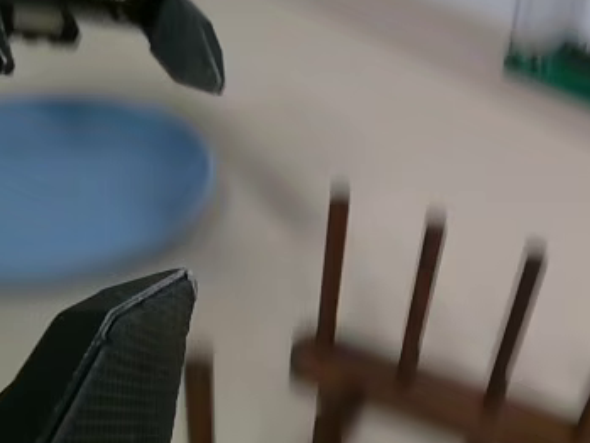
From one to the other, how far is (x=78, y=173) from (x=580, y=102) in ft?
1.456

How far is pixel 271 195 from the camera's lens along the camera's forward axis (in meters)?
0.422

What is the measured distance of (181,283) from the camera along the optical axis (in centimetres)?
9.7

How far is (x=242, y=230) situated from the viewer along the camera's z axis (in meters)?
0.390

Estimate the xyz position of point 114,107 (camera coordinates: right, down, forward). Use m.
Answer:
(-0.117, -0.075, 0.455)

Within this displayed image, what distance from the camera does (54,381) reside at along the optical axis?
6.7cm

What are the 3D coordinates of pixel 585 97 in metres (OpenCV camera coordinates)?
(0.270, -0.116, 0.599)

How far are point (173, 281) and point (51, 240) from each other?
0.953 ft

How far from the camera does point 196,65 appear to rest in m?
0.269

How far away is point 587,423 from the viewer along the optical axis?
9.63 inches

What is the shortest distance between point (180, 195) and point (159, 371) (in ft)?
1.046

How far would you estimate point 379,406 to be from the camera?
0.275 m

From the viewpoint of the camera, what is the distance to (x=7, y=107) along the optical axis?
1.476 ft

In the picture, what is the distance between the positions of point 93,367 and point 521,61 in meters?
0.646

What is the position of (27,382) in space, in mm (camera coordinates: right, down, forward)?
(-26, 16, 68)

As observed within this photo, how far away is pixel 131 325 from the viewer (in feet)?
0.258
